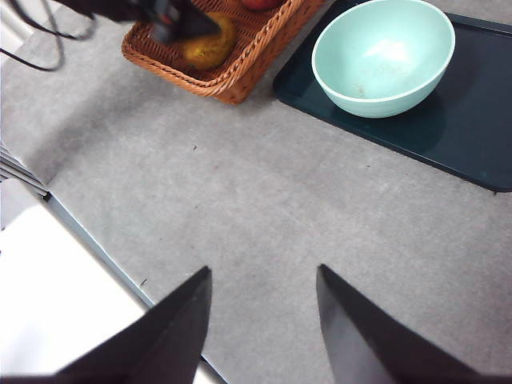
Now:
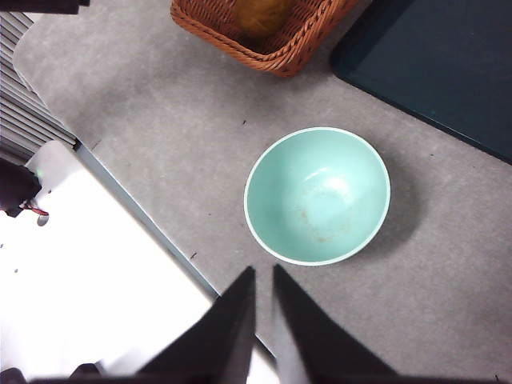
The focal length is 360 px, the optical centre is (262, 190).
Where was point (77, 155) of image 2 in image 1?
[31, 191]
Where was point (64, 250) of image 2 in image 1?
[14, 287]
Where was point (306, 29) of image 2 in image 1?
[243, 56]
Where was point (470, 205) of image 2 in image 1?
[405, 210]
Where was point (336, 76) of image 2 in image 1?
[279, 100]
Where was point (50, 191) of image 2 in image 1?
[3, 228]
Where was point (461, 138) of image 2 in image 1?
[393, 149]
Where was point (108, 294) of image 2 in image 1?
[56, 330]
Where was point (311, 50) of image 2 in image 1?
[254, 78]
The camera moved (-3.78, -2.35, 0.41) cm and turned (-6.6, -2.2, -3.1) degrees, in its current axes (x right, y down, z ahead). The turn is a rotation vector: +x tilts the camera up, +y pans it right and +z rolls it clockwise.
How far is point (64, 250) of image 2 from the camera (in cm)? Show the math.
Match in image 1: (14, 287)
Lens distortion: small
Corrected for the turn = (14, 287) rotated by (6.6, 2.2, 3.1) degrees = (35, 229)
Disparity in x = 35 − 64 = -29 px
Pixels from centre = 35 − 262 = -227 px
Depth = (focal length × move right − pixels from centre × move ahead) ÷ disparity = (360 × (-3.78) − (-227) × 0.41) ÷ (-29) = (-1360.8 − (-93.07)) ÷ (-29) = -1267.73 ÷ (-29) = 43.7 cm
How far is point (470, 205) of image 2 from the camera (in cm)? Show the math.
Match in image 1: (405, 210)
Lens distortion: small
Corrected for the turn = (405, 210) rotated by (6.6, 2.2, 3.1) degrees = (421, 177)
Disparity in x = 421 − 470 = -49 px
Pixels from centre = 421 − 262 = 159 px
Depth = (focal length × move right − pixels from centre × move ahead) ÷ disparity = (360 × (-3.78) − 159 × 0.41) ÷ (-49) = (-1360.8 − 65.19) ÷ (-49) = -1425.99 ÷ (-49) = 29.1 cm
